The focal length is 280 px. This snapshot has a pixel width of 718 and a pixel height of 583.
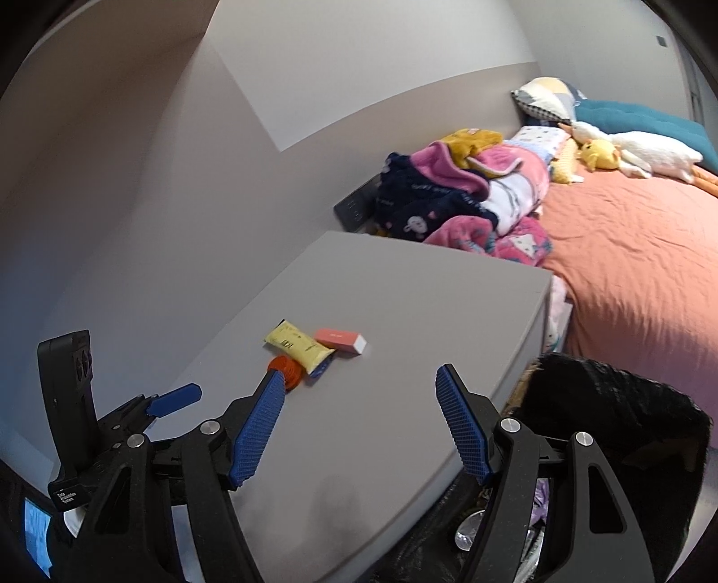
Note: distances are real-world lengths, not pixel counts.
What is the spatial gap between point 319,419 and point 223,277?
0.37m

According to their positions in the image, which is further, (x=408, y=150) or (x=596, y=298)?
(x=408, y=150)

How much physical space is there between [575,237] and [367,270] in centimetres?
65.8

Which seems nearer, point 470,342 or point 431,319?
point 470,342

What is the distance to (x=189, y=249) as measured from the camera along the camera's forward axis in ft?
1.48

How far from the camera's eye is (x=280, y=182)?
529 millimetres

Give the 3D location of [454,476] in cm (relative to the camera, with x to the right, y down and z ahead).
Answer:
(10.4, 19.4, 24.8)

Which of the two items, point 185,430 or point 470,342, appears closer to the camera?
point 470,342

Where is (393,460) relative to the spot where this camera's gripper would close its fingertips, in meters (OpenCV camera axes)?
(0.029, 0.106, 0.088)

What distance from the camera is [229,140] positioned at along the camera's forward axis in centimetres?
42.9

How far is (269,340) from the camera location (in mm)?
405

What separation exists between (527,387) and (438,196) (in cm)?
39.7

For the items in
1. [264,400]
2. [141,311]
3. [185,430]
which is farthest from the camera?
[141,311]

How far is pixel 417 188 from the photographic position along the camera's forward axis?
53.9 centimetres

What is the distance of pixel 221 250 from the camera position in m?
0.49

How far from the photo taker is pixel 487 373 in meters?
0.24

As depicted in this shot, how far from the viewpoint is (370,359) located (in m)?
0.32

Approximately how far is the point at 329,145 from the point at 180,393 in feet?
1.92

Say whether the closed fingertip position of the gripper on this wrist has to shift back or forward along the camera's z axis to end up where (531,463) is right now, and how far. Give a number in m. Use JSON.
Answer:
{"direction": "back", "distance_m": 0.071}

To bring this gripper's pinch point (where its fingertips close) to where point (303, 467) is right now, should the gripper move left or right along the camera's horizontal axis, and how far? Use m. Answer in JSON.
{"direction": "left", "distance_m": 0.060}

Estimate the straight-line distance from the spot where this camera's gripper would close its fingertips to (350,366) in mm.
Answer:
195

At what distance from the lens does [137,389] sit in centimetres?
42.9

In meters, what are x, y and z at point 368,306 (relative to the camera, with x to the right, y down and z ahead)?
(0.011, 0.006, 0.382)

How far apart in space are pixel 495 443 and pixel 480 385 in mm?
175

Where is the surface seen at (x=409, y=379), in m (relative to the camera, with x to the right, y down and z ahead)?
(0.050, 0.079, 0.272)

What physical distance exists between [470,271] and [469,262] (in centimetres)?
1.9

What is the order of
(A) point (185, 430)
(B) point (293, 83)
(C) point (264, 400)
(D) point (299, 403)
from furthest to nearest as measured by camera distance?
(B) point (293, 83) > (A) point (185, 430) > (D) point (299, 403) > (C) point (264, 400)
